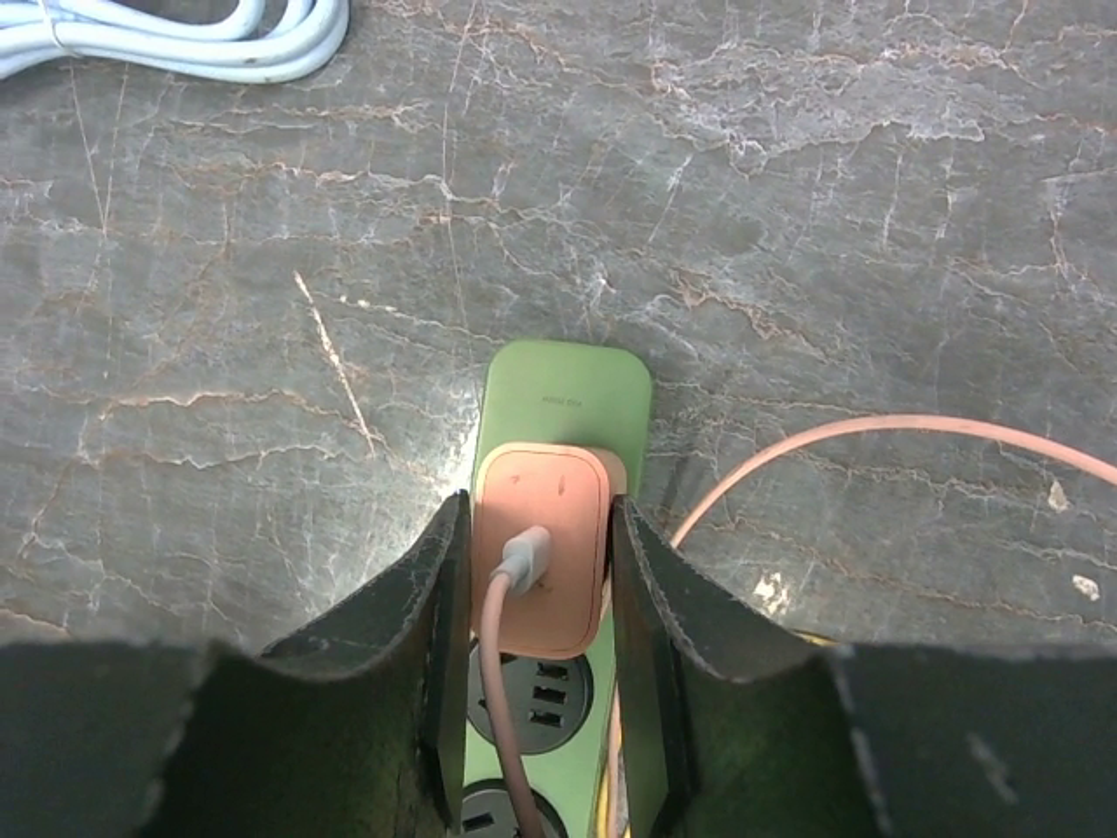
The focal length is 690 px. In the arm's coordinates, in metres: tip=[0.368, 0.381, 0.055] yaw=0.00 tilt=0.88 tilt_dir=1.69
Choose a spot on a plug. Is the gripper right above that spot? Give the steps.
Plug: at (552, 487)
Spot straight below the gripper: (546, 515)
Error right in the picture ≈ 0.003 m
Error up in the picture ≈ 0.007 m
Picture right, in the arm's axes = (cos(yaw), sin(yaw)) = (cos(0.00), sin(0.00)) = (1.000, 0.000)
Picture up, in the arm's axes = (-sin(yaw), cos(yaw)) = (0.000, 1.000)
Move = error right × picture right + error up × picture up = 0.003 × (1.000, 0.000) + 0.007 × (0.000, 1.000) = (0.003, 0.007) m
Target = tip + move = (0.368, 0.381) + (0.003, 0.007) = (0.371, 0.388) m
Length of the move = √(0.003² + 0.007²) = 0.008 m
Lined up (within 0.02 m)? 0.008 < 0.02, so yes
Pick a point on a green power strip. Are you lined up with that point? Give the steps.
Green power strip: at (561, 393)
Spot straight below the gripper: (546, 515)
Error right in the picture ≈ -0.001 m
Error up in the picture ≈ 0.028 m
Picture right, in the arm's axes = (cos(yaw), sin(yaw)) = (cos(0.00), sin(0.00)) = (1.000, 0.000)
Picture up, in the arm's axes = (-sin(yaw), cos(yaw)) = (0.000, 1.000)
Move = error right × picture right + error up × picture up = -0.001 × (1.000, 0.000) + 0.028 × (0.000, 1.000) = (-0.001, 0.028) m
Target = tip + move = (0.368, 0.381) + (-0.001, 0.028) = (0.367, 0.409) m
Length of the move = √((-0.001)² + 0.028²) = 0.028 m
Lined up (within 0.02 m)? 0.028 ≥ 0.02, so no
